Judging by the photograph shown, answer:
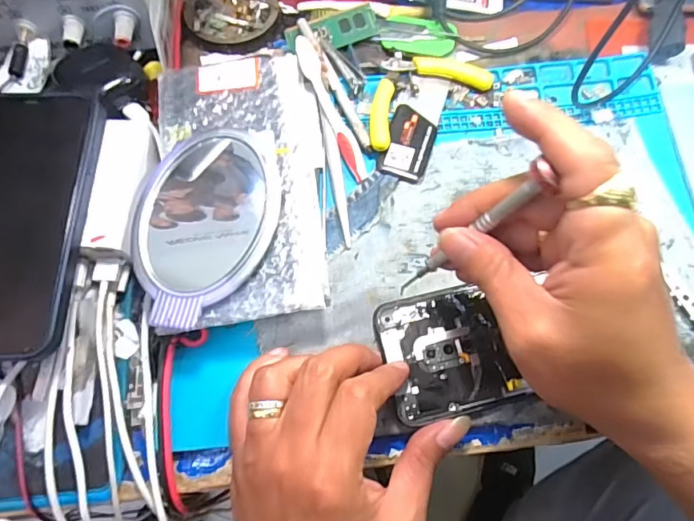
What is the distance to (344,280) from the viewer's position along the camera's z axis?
313 mm

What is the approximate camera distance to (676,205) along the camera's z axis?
30.9cm

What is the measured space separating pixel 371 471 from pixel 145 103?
11.09 inches

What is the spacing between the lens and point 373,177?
0.334 metres

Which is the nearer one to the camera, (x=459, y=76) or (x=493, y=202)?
(x=493, y=202)

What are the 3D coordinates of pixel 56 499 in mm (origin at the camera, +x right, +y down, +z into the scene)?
(-153, 127, 279)

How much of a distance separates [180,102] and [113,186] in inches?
2.65

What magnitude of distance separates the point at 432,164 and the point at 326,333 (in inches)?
5.38

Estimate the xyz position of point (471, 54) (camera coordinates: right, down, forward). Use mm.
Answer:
(97, -158, 368)

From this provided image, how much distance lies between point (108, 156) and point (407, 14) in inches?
9.60

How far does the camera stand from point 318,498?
0.225 metres

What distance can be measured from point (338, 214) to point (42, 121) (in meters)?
0.185

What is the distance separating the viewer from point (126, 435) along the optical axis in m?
0.290

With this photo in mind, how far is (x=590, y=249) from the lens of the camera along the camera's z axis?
0.580 ft

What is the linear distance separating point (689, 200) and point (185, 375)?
1.117 ft

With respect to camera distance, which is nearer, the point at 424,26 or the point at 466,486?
the point at 424,26

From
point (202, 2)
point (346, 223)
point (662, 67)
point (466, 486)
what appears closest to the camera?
point (346, 223)

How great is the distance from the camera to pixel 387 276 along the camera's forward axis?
1.024ft

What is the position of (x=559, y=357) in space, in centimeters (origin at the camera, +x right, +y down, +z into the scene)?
(8.7, 4.0, 19.4)

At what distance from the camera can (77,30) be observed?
1.168 ft

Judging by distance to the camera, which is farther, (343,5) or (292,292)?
(343,5)

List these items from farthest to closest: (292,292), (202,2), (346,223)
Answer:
(202,2) > (346,223) > (292,292)

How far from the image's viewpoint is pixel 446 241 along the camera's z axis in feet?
0.744
